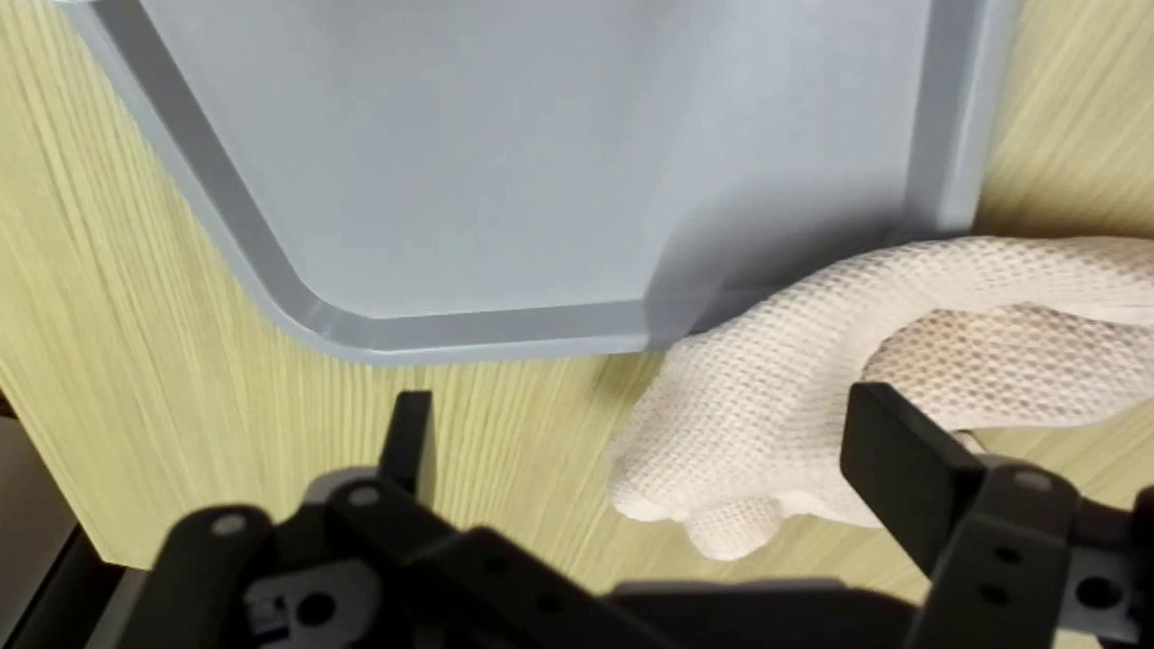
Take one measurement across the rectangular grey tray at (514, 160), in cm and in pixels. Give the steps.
Real span ≈ 30.6 cm
Edges: (166, 163), (984, 163)
Span in pixels = 984 - 166 = 818 px
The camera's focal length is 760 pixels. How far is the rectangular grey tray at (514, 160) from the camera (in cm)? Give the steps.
Distance from the camera = focal length * real span / span in pixels = 760 * 30.6 / 818 = 28.4 cm
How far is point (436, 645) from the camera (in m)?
0.094
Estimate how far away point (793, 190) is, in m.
0.295
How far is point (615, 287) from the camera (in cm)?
34.6
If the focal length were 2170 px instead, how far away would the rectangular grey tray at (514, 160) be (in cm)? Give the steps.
Distance from the camera = focal length * real span / span in pixels = 2170 * 30.6 / 818 = 81.2 cm
